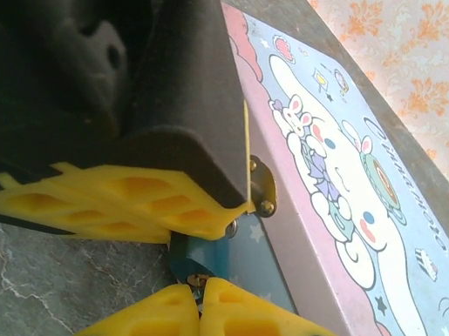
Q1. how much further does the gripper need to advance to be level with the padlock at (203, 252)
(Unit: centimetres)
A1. 0.7 cm

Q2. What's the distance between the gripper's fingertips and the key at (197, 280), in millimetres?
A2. 5 mm

